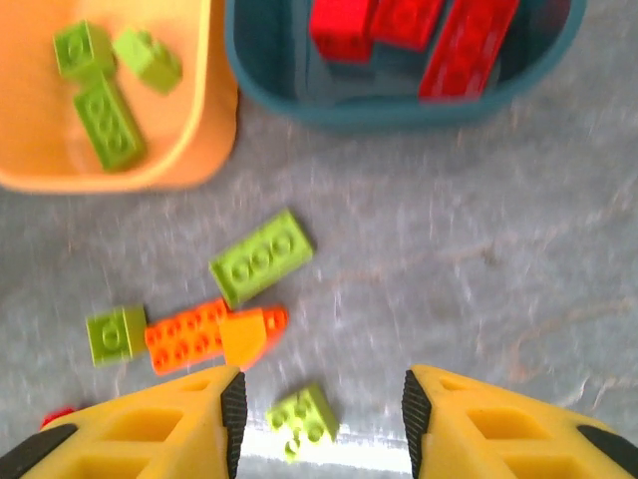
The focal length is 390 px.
Question: Suppose the image is mirrored top-to-bottom; is the long green lego at (277, 248) then positioned lower in it than the small green lego at (116, 331)?
1: no 2: yes
Answer: 2

Question: To keep the red lego at (466, 52) in the shot while discarding one half, right or left, which half goes?
1: left 2: right
Answer: 1

Question: Which half of the photo could you skip when looking for the small green lego at (116, 331), left or right?
1: left 2: right
Answer: 2

Question: Which direction should the red lego at (466, 52) be nudged, right or left, to bring it sideways toward the small green lego at (116, 331) in the picture?
1: right 2: left
Answer: 2

Question: If you slide a card upward over the picture from the bottom, which of the red lego at (466, 52) or the small green lego at (116, 331) disappears sooner?
1: the small green lego 2: the red lego
Answer: 1

